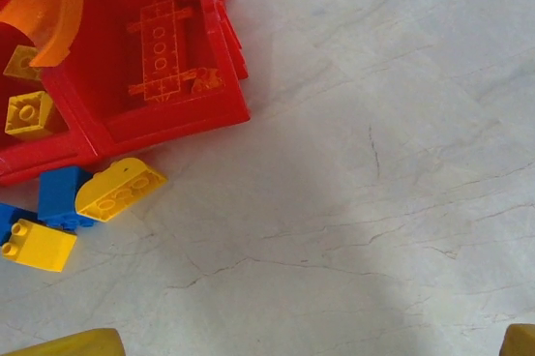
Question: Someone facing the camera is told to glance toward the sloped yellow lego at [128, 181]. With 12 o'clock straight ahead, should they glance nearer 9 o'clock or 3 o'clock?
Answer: 3 o'clock.

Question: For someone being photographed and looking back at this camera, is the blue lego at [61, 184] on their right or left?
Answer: Right.

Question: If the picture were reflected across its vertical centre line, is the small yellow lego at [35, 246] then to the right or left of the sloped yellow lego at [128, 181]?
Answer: Right.

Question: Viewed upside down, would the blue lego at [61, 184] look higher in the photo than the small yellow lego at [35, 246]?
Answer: No.

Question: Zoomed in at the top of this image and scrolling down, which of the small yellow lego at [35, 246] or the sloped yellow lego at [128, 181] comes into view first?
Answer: The sloped yellow lego.

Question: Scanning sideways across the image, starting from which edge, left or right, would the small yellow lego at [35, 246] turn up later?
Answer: Right.

